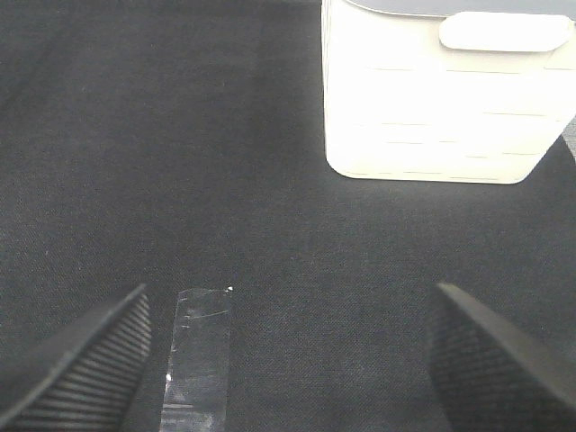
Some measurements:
Prompt: Need depth of the white plastic bin @ (x=440, y=99) from the camera. Use a full sentence.
Response: Looking through the camera, the white plastic bin @ (x=440, y=99) is about 35.3 cm away.

Prompt: Need depth of the spot at (x=366, y=15) from the camera. Use a full sentence.
Response: From the look of it, the spot at (x=366, y=15) is 30.2 cm from the camera.

Prompt: How far away from the viewer does the spot at (x=191, y=25) sit? Tell me briefly.
Response: The depth of the spot at (x=191, y=25) is 62.0 cm.

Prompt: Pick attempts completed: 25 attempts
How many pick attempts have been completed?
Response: A total of 25 pick attempts have been completed.

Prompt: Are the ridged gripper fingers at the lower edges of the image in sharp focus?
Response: No, the gripper fingers appear blurred.

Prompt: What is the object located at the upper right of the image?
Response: It is a white plastic bin.

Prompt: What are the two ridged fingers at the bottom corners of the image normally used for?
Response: They are normally used for gripping and holding objects.

Prompt: Taking depth into account, what's the distance between the white plastic bin @ (x=440, y=99) and the spot at (x=366, y=15)? Use a full sentence.
Response: In the real scene, the white plastic bin @ (x=440, y=99) and the spot at (x=366, y=15) are separated by 9.5 cm, point to point.

